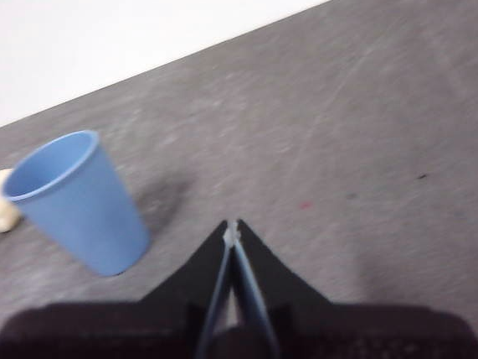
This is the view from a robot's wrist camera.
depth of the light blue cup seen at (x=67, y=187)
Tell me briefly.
The light blue cup seen at (x=67, y=187) sits 10 in from the camera.
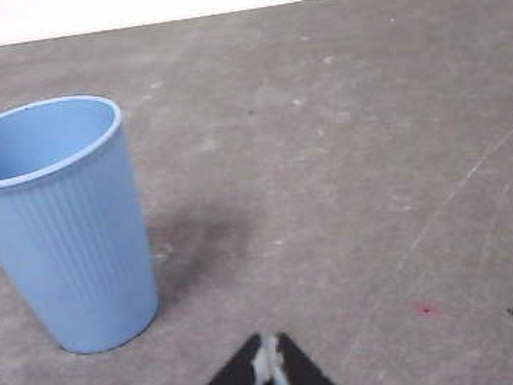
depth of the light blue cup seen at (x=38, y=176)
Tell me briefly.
The light blue cup seen at (x=38, y=176) sits 10 in from the camera.
